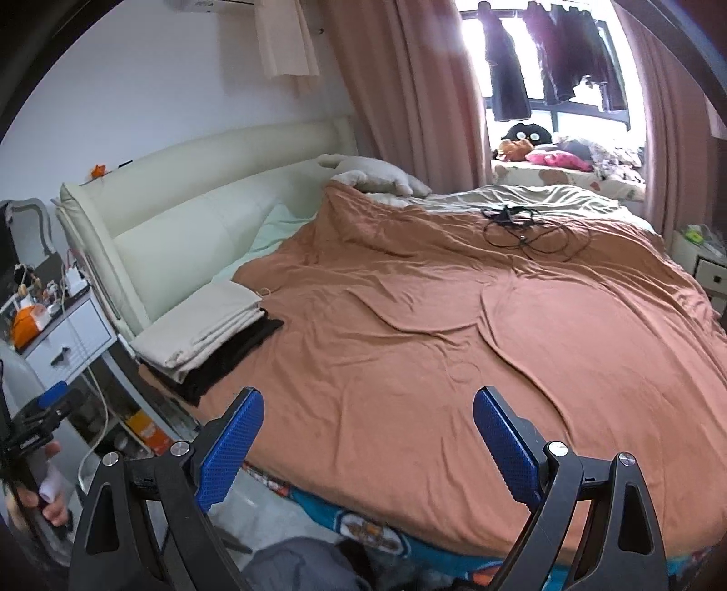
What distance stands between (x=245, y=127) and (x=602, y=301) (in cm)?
171.7

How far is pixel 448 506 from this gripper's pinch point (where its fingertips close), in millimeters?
260

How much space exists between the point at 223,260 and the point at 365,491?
3.482 feet

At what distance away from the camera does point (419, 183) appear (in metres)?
1.377

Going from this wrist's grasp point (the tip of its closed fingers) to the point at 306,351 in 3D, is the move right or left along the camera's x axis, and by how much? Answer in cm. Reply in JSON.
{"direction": "left", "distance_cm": 12.2}

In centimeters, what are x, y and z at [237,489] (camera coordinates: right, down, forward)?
(-40.2, 55.0, 67.8)

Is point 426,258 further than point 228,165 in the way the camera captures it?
No

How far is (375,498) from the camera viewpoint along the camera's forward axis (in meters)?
0.294

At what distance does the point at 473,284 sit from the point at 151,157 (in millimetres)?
1262

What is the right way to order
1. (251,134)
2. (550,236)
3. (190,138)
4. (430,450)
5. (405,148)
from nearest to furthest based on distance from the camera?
1. (430,450)
2. (550,236)
3. (190,138)
4. (251,134)
5. (405,148)

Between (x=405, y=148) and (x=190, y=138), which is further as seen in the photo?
(x=405, y=148)

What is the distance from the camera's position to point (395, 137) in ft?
5.046

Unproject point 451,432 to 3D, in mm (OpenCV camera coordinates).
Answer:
(113, 161, 343)

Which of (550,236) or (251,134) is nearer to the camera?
(550,236)

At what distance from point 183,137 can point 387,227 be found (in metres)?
1.079

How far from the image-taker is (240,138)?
1073mm

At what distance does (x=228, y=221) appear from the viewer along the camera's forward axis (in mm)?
1058

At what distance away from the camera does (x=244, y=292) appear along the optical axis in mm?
664

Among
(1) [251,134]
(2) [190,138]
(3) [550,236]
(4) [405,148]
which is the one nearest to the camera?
(3) [550,236]

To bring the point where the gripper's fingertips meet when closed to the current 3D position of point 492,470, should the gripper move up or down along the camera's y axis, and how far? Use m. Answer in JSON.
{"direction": "down", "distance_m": 0.153}

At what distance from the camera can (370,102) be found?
1437 millimetres

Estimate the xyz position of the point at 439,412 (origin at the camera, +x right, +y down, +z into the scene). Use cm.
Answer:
(10.4, 14.3, 37.8)

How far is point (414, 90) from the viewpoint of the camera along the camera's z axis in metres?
1.271

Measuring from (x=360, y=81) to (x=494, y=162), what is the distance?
1.003m

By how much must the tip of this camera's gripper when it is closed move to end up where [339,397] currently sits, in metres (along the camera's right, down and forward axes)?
(-0.045, 0.096, 0.294)

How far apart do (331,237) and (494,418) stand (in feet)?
3.438

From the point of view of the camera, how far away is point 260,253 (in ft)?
3.588
